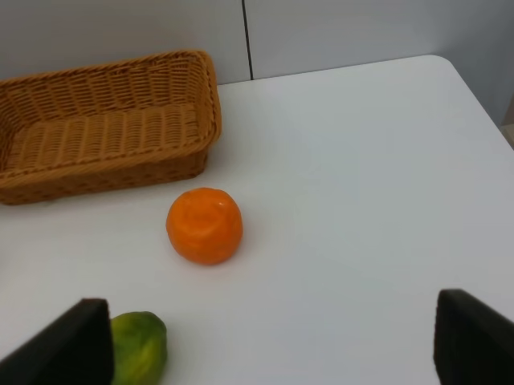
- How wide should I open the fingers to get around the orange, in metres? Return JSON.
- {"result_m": 0.072}
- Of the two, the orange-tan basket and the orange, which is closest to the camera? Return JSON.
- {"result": "orange"}
